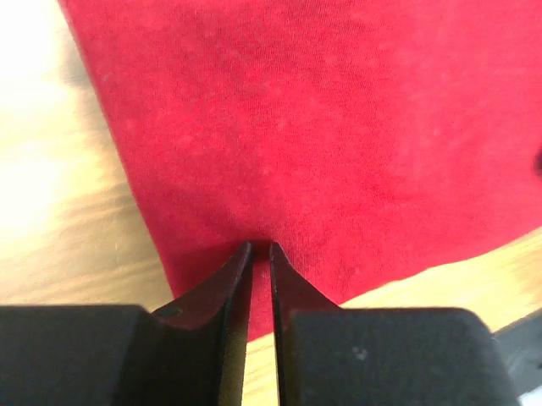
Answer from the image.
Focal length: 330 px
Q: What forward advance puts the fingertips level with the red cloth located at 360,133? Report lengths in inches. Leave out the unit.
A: 1.5
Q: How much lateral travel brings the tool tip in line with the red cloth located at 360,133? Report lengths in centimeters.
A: right by 4.5
